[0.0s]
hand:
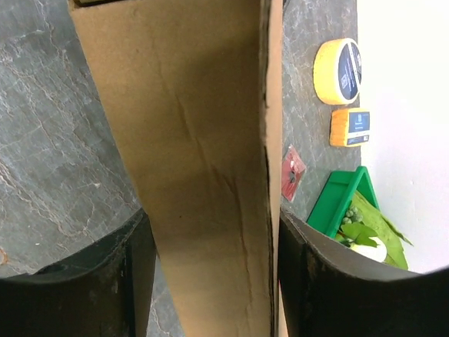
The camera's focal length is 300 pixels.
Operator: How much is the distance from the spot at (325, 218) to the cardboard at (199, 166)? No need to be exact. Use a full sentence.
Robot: The actual distance between the spot at (325, 218) and the cardboard at (199, 166) is close to 45 cm.
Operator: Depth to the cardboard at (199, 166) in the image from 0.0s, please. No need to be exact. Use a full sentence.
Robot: The distance between the camera and the cardboard at (199, 166) in the image from 0.0s comes out to 12 cm.
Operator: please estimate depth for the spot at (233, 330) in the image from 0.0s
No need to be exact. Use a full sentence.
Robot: The distance between the camera and the spot at (233, 330) in the image from 0.0s comes out to 16 cm.
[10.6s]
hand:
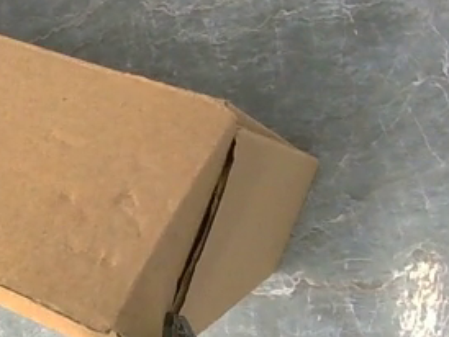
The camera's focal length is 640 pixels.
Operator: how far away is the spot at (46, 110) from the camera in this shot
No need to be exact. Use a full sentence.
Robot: Relative to the camera, the spot at (46, 110) sits at a depth of 16 cm.
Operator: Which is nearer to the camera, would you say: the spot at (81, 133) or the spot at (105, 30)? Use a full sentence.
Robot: In the depth comparison of the spot at (81, 133) and the spot at (105, 30), the closer one is the spot at (81, 133).
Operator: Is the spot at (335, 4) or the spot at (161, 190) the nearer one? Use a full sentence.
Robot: Of the spot at (335, 4) and the spot at (161, 190), nearest the camera position is the spot at (161, 190).
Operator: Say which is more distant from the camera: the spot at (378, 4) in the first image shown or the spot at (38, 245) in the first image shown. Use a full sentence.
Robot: Of the spot at (378, 4) in the first image shown and the spot at (38, 245) in the first image shown, the one farther from the camera is the spot at (378, 4) in the first image shown.
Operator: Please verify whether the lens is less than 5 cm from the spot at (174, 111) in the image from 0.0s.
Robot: No
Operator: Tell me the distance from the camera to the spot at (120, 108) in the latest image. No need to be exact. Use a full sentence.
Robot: The spot at (120, 108) in the latest image sits 16 cm from the camera.
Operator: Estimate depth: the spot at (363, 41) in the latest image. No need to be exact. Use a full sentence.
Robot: The spot at (363, 41) in the latest image appears at a camera distance of 32 cm.
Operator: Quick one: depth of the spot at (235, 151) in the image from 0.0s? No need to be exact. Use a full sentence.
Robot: The camera is separated from the spot at (235, 151) in the image from 0.0s by 11 cm.
